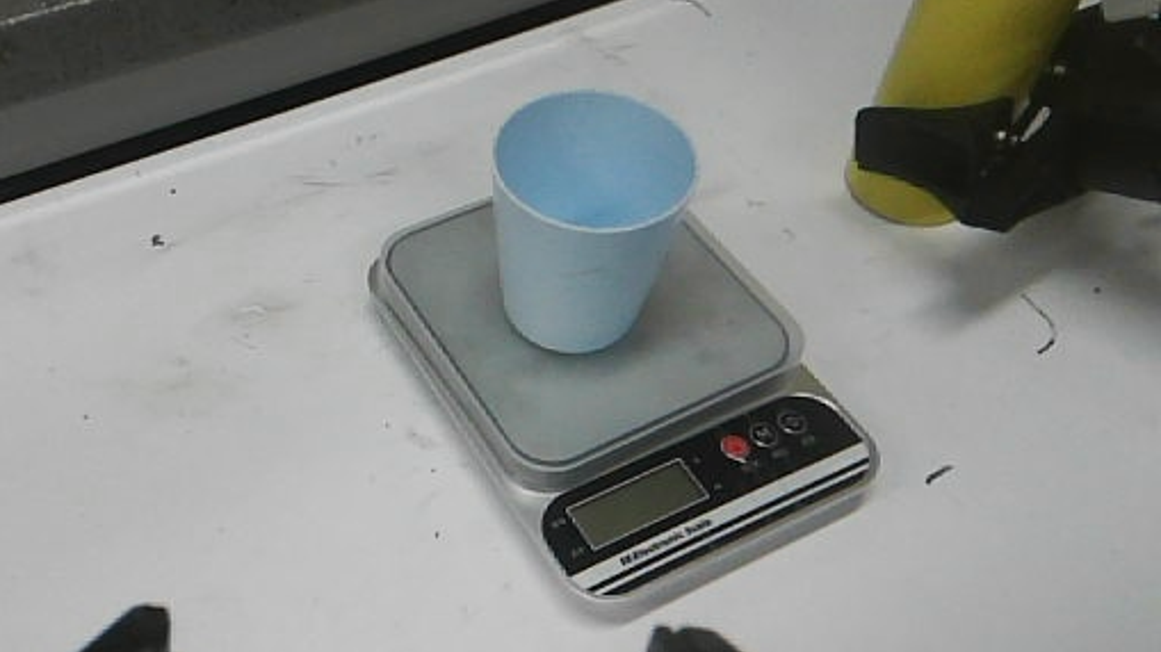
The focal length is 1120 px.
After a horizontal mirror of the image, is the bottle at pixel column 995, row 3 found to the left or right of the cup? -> Left
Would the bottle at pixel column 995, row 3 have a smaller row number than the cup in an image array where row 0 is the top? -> Yes
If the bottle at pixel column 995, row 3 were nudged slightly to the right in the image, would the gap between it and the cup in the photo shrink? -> No
